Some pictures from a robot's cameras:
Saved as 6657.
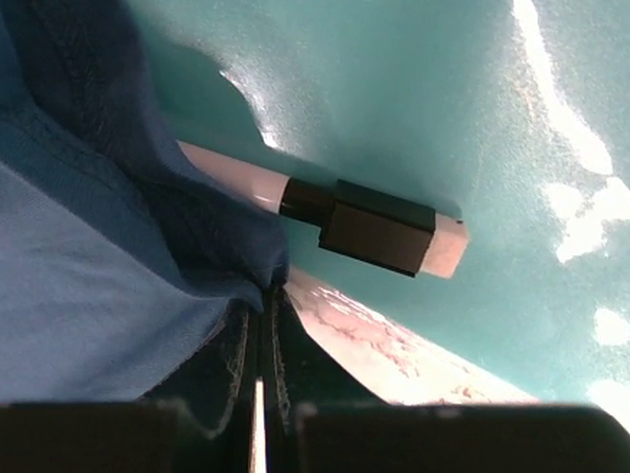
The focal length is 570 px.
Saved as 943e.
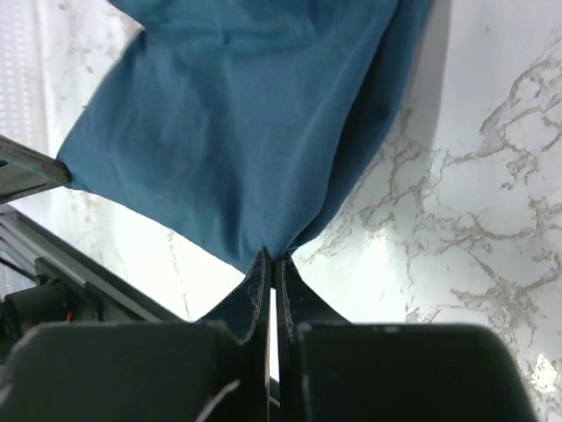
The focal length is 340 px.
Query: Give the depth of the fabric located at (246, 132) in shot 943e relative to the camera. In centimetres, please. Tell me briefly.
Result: Depth: 20.1 cm.
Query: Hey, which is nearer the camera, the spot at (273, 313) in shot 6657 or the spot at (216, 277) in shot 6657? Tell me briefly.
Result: Going with the spot at (273, 313) in shot 6657.
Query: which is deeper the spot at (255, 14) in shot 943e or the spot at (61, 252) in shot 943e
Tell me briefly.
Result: The spot at (61, 252) in shot 943e is more distant.
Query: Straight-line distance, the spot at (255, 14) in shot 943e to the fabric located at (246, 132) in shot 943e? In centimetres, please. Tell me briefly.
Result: 6.6 cm or so.
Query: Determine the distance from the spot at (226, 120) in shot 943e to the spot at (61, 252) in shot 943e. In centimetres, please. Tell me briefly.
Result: roughly 39.6 cm
